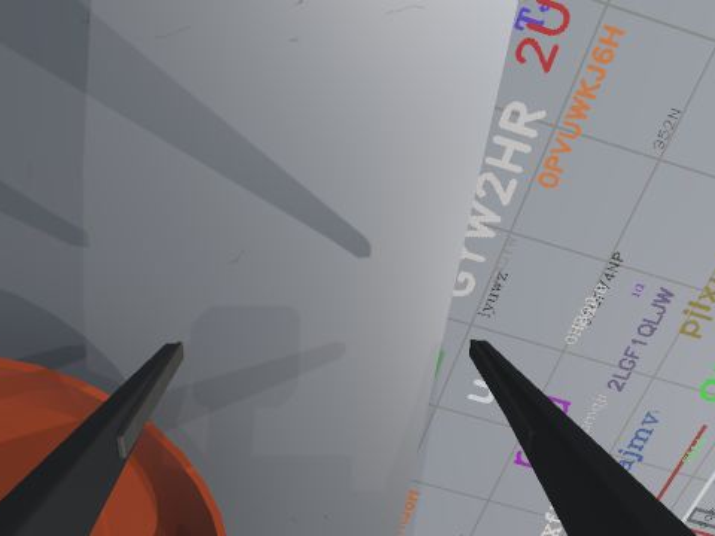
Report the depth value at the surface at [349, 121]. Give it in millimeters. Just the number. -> 145
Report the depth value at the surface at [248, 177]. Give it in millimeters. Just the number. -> 150
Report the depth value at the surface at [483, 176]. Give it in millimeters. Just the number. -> 153
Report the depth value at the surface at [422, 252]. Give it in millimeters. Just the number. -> 158
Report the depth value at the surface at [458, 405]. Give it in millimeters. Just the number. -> 179
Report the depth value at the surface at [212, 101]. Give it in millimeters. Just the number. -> 142
